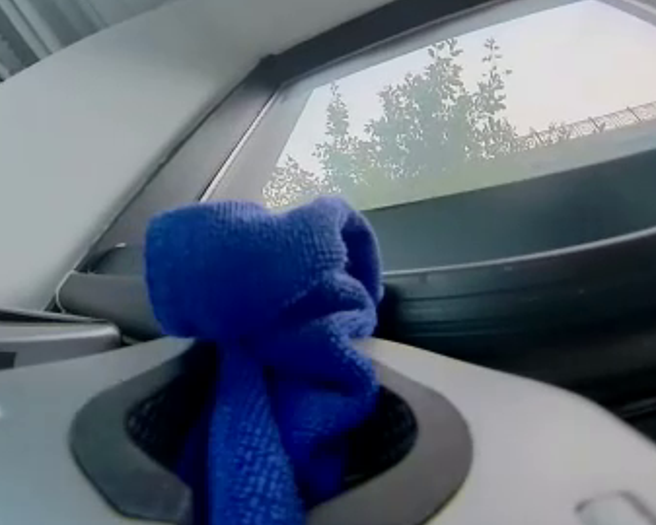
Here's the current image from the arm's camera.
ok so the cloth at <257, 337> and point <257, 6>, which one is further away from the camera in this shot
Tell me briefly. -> Between the cloth at <257, 337> and point <257, 6>, the object deeper in the scene is point <257, 6>.
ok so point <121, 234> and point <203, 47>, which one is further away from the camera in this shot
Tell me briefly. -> Between point <121, 234> and point <203, 47>, the object deeper in the scene is point <203, 47>.
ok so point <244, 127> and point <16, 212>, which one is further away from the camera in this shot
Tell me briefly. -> Between point <244, 127> and point <16, 212>, the object deeper in the scene is point <244, 127>.
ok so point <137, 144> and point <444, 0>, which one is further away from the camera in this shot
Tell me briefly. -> Between point <137, 144> and point <444, 0>, the object deeper in the scene is point <444, 0>.
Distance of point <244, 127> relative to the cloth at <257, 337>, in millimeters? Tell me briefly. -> The real-world distance between the cloth at <257, 337> and point <244, 127> is approximately 671 mm.
